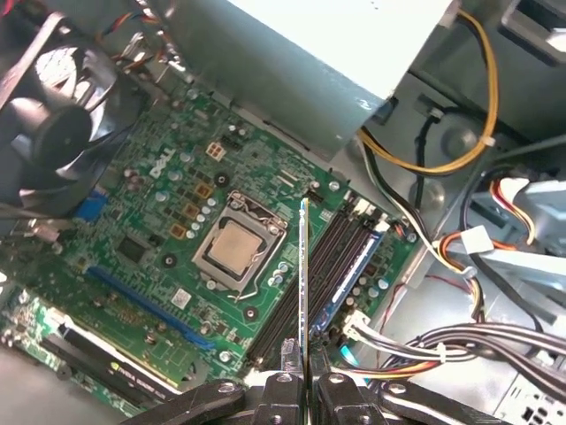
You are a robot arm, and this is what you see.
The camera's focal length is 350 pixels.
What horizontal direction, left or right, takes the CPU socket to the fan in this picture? Left
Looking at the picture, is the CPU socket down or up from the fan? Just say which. Down
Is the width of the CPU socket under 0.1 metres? Yes
